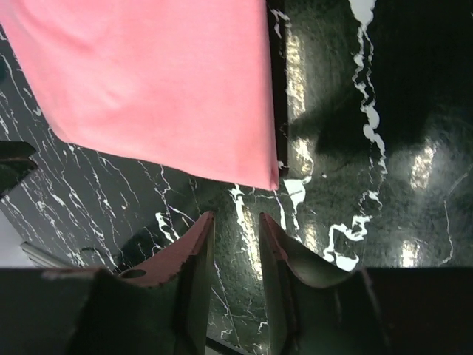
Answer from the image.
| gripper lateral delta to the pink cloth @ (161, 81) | Left 4.4 centimeters |
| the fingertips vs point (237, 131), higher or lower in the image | Lower |
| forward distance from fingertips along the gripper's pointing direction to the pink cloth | 7.3 centimeters |
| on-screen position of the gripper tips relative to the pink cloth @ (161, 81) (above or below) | Below |
